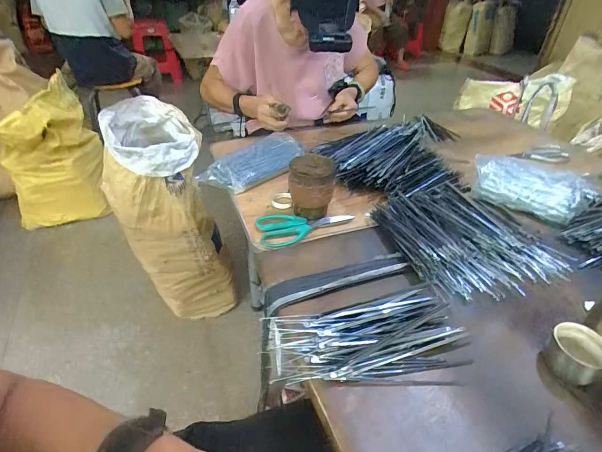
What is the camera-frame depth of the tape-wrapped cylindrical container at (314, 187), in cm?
68.9
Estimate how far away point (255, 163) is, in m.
0.82
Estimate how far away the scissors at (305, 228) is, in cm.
69.3
